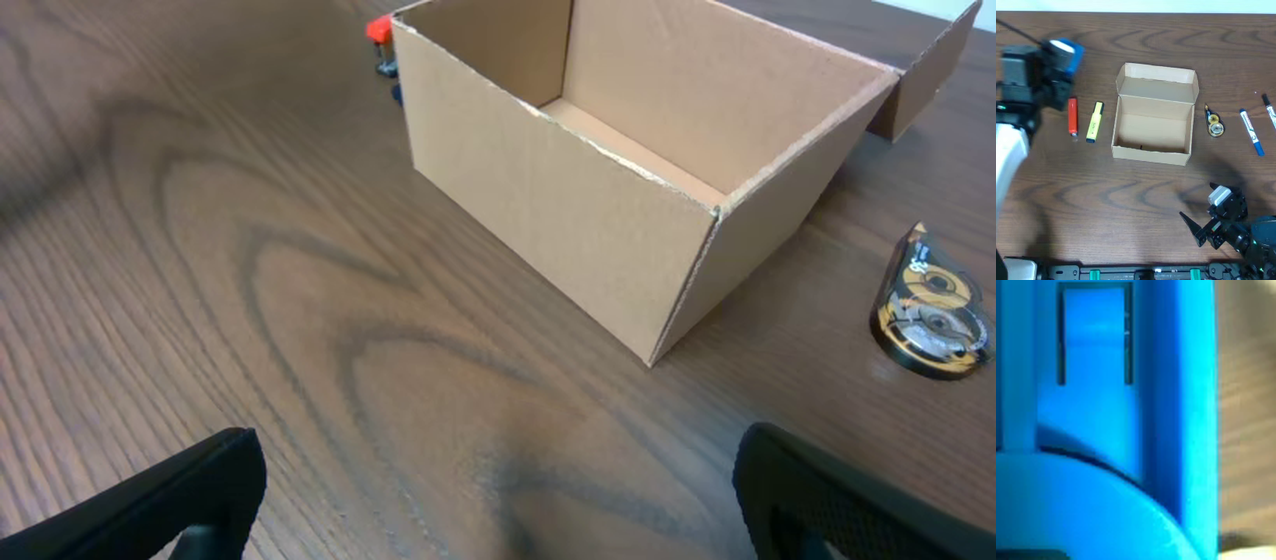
How much distance separates the camera from the duster located at (x=1024, y=456)? Give it in cm. Roughly is fine. Just the number.

7

Estimate the real-world distance between the surface at (x=1128, y=391) and the duster located at (x=1024, y=456). Give it in cm. Roughly is fine. Just the number.

2

How much is the distance from the surface at (x=997, y=550) to the surface at (x=1188, y=394)? Give it in cm. Roughly is fine. Just the number.

3

the depth at the surface at (x=1192, y=483)? Give it in cm. Roughly is fine. Just the number.

8

What's the distance to the surface at (x=1157, y=465) from the camera position? Give it in cm. Roughly is fine. Just the number.

8

Please report the distance between the lens and the surface at (x=1128, y=391). Give it in cm. Roughly is fine. Just the number.

8

How far does the camera sit from the surface at (x=1208, y=468)? Give it in cm. Roughly is fine. Just the number.

8

